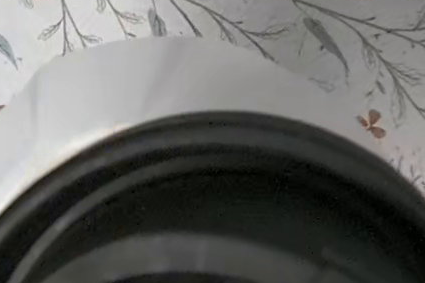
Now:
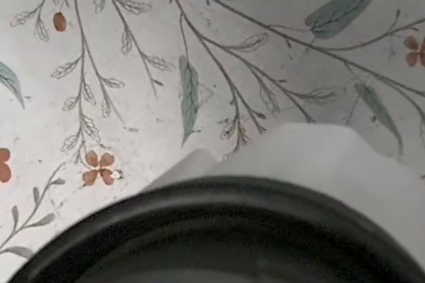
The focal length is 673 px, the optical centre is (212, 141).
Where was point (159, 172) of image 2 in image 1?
[139, 113]
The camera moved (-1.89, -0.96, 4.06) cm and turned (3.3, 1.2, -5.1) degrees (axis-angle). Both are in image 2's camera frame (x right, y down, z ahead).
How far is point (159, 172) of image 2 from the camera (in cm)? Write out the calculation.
Match in image 1: (139, 113)
Lens distortion: small
Corrected for the turn = (139, 113) rotated by (-3.3, -1.2, 5.1) degrees = (126, 145)
Shift in x = 126 - 159 = -33 px
Pixels from centre = 126 - 212 = -86 px
Depth = (focal length · move right - pixels from centre · move ahead) / shift = (673 · (-1.89) - (-86) · 4.06) / (-33) = (-1271.97 - (-349.16)) / (-33) = -922.81 / (-33) = 28.0 cm
